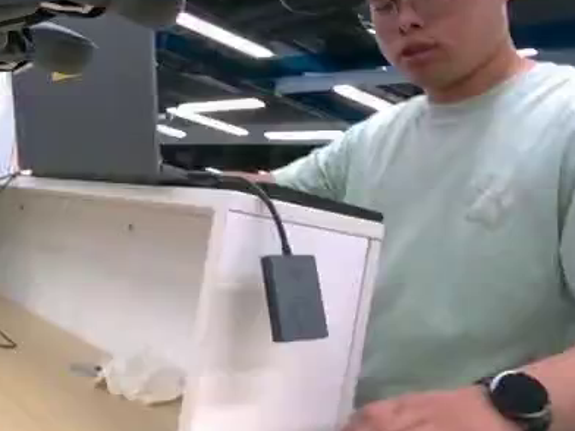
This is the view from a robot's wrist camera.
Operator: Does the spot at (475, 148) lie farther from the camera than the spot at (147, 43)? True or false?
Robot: True.
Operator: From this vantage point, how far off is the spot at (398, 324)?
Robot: Roughly 80.4 cm.
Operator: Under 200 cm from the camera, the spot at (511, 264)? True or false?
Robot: True.
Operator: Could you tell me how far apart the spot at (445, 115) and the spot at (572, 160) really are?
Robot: Roughly 15.9 cm.
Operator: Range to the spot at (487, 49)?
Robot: Roughly 79.8 cm.
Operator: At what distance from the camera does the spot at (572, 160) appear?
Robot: Roughly 72.5 cm.
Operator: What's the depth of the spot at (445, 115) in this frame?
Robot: Roughly 82.8 cm.
